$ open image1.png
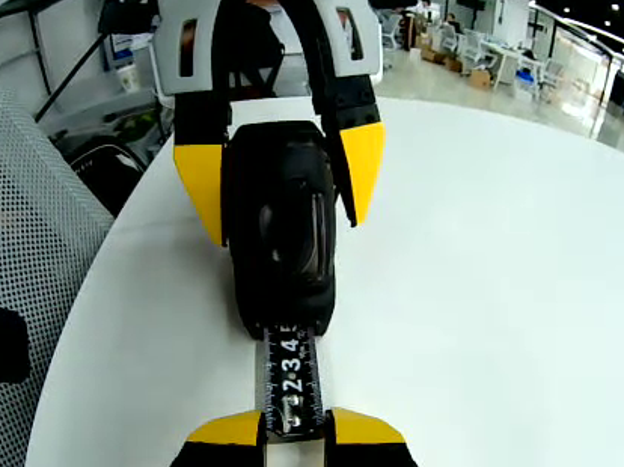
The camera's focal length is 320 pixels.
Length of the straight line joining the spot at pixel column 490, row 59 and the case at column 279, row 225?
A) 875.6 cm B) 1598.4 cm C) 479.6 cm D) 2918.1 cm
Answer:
C
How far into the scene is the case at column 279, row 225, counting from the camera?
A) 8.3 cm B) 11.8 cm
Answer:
B
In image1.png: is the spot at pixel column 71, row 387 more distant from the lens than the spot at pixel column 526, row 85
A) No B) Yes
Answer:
A
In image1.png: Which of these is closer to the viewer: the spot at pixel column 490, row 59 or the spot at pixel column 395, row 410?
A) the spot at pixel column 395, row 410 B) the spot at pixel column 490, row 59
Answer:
A
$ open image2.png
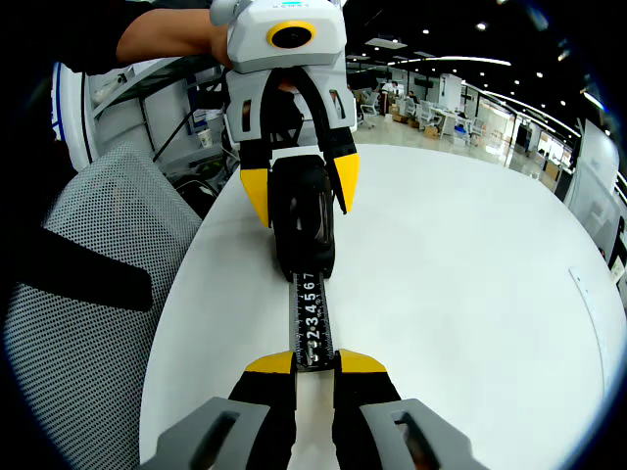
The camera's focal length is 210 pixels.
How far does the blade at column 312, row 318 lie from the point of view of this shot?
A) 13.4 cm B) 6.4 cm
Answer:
A
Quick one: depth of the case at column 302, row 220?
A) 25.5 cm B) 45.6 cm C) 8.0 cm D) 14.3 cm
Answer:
D
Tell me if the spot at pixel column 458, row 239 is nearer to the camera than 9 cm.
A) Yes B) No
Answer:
B
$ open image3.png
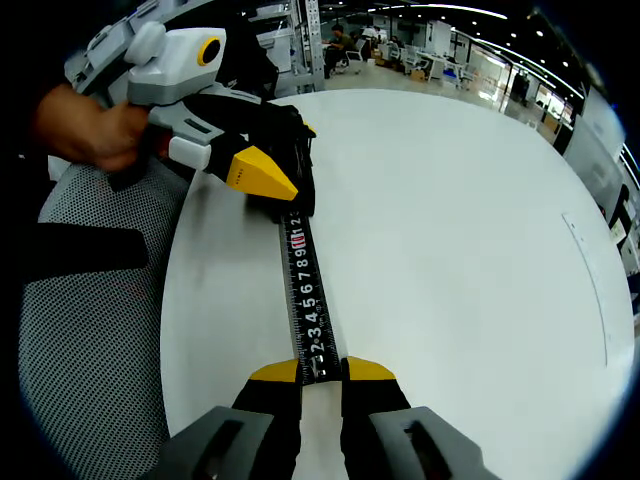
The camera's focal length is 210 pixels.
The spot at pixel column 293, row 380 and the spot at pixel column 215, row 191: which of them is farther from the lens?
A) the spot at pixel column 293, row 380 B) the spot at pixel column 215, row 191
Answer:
B
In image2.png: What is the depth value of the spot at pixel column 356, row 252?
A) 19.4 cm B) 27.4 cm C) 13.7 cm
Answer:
A
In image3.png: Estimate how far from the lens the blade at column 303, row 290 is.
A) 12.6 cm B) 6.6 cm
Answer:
A
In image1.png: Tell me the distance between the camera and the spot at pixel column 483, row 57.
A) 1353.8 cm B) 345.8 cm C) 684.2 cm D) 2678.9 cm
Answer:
B
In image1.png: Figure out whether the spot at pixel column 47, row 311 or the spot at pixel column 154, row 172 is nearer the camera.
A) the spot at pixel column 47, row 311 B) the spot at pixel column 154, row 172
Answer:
A
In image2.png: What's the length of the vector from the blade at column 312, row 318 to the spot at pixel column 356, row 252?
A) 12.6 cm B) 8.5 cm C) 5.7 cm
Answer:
B
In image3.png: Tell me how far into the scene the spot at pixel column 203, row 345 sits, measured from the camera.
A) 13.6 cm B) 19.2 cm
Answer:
A
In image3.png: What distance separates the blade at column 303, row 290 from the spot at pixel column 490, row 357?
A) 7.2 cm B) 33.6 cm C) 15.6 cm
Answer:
C
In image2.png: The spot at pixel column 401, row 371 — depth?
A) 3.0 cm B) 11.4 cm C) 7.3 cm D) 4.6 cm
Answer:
B
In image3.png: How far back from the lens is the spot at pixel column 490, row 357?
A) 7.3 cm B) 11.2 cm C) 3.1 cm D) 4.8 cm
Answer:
B
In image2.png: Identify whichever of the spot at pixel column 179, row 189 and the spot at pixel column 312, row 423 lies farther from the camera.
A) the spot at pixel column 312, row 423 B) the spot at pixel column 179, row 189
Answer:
B
